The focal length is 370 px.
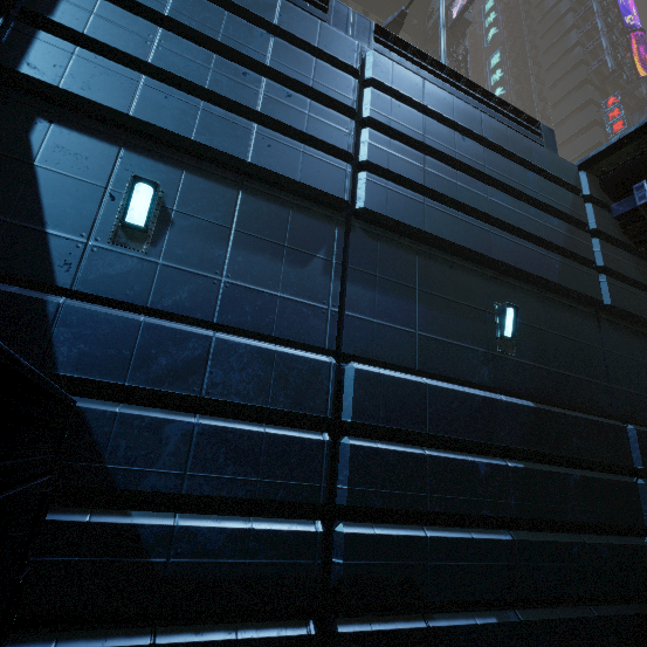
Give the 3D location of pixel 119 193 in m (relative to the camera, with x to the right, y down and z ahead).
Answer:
(-2.43, -1.54, 4.33)

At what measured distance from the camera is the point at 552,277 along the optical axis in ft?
24.4

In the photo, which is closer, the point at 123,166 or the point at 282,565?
the point at 282,565

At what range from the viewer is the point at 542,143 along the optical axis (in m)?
9.52

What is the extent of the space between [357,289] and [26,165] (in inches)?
167

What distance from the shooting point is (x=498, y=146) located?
797 cm

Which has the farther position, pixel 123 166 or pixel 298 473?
pixel 123 166

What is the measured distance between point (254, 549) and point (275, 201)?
4.30m

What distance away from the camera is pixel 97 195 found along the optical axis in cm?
420

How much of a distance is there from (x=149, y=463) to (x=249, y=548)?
4.32 ft

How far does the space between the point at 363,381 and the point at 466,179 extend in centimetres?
461

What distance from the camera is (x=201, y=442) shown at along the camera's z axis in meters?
3.79

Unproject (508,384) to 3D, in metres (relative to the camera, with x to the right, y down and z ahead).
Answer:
(3.04, 1.01, 6.37)

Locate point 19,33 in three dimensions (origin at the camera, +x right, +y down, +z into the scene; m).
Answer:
(-3.48, -3.32, 4.10)

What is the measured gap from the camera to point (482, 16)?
189 ft

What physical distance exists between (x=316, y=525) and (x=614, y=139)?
402 inches

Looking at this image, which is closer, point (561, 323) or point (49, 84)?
point (49, 84)

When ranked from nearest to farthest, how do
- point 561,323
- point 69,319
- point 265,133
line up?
point 69,319, point 265,133, point 561,323

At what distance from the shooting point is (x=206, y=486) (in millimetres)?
3693

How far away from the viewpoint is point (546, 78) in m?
46.8

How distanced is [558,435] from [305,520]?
4.51 m

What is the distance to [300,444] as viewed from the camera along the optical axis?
4.25m

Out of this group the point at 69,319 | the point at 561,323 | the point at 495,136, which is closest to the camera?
the point at 69,319
